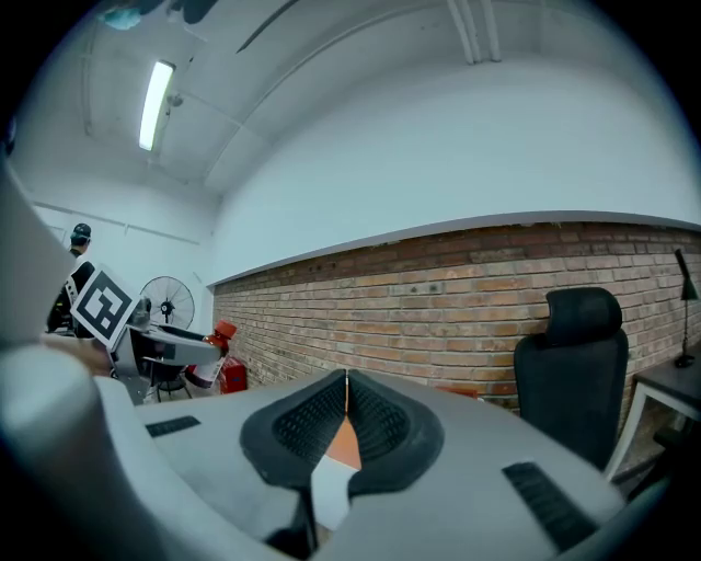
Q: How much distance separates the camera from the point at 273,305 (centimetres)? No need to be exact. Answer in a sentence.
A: From where the picture was taken, the point at 273,305 is about 120 cm away.
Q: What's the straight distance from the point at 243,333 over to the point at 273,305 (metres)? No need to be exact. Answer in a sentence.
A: The direct distance between the point at 243,333 and the point at 273,305 works out to 0.61 m.
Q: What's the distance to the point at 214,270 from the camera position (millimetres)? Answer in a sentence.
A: In camera coordinates, the point at 214,270 has a depth of 1875 mm.
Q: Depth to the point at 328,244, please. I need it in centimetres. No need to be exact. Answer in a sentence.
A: Relative to the camera, the point at 328,244 sits at a depth of 78 cm.
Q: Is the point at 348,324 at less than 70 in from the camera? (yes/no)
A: yes
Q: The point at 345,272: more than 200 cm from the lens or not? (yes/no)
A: no
